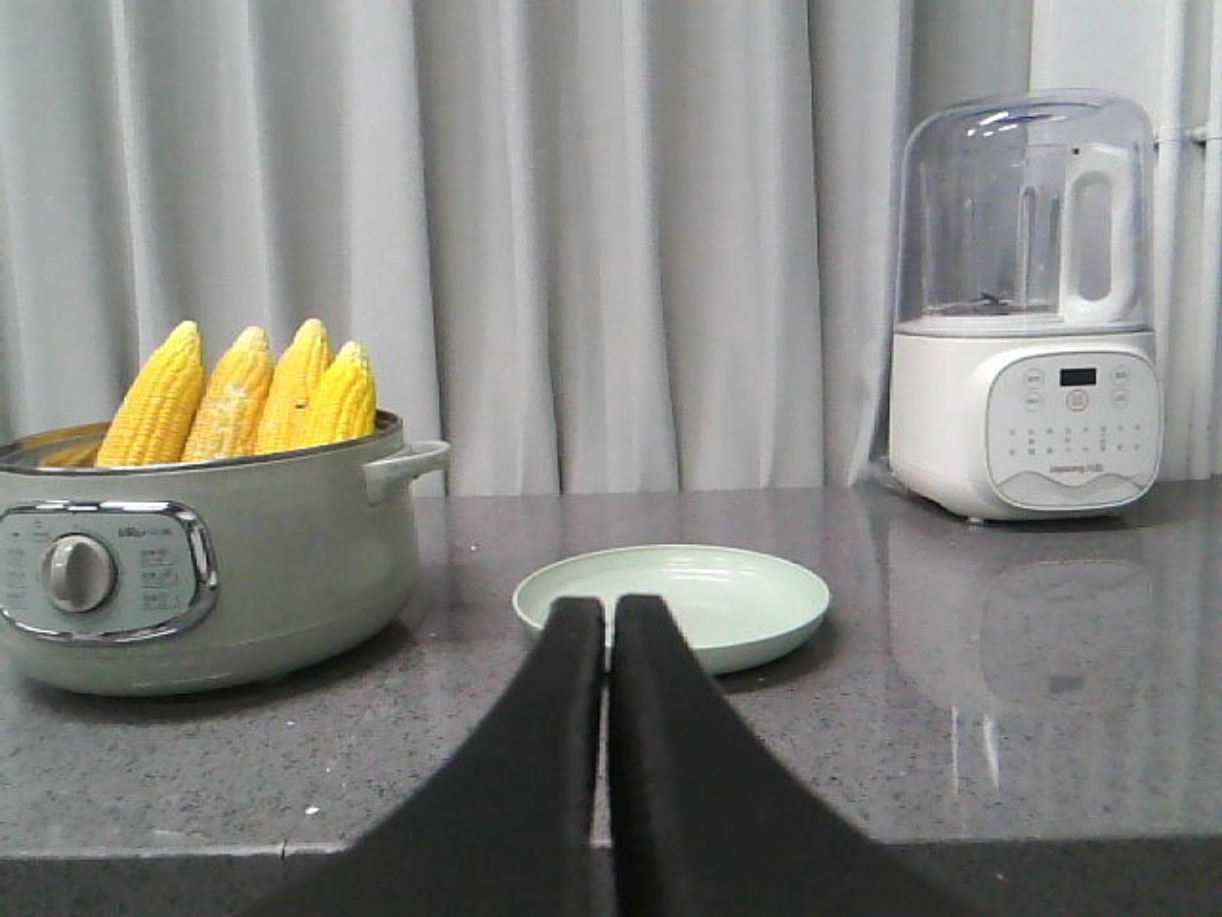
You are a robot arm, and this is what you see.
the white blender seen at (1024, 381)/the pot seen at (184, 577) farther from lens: white blender
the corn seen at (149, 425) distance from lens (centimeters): 62.9
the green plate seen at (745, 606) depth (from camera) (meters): 0.617
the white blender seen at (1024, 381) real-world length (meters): 0.354
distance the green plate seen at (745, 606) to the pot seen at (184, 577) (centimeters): 33.2
